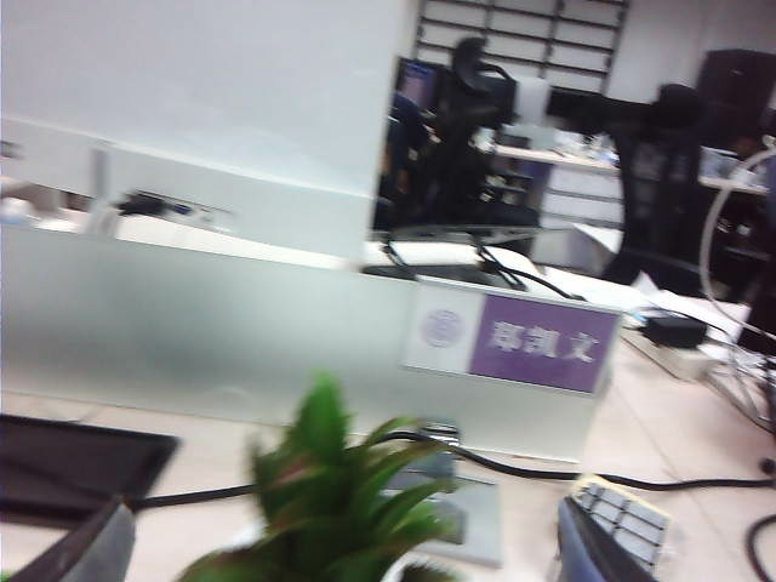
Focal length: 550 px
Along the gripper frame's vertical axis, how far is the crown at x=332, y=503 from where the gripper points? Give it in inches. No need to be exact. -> down: 3
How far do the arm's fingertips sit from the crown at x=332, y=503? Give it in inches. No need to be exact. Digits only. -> 3
